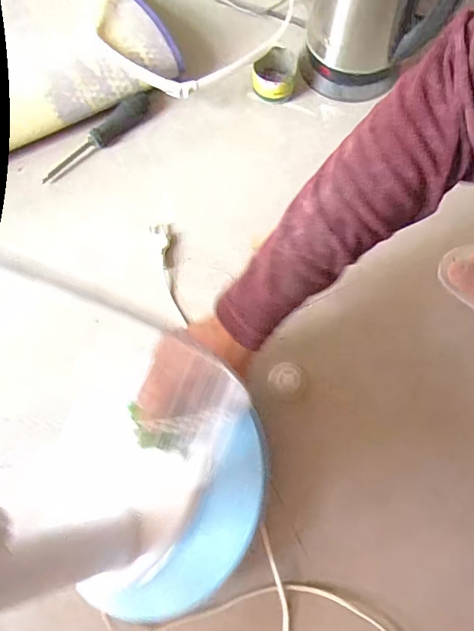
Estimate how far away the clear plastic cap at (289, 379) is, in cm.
51.7
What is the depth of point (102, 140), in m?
0.578
